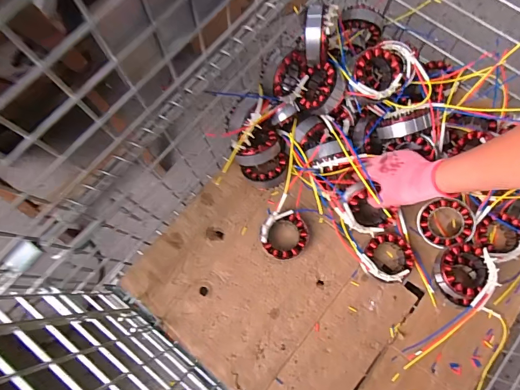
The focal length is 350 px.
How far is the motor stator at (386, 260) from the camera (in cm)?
62.8
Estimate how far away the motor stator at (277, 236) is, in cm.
64.9
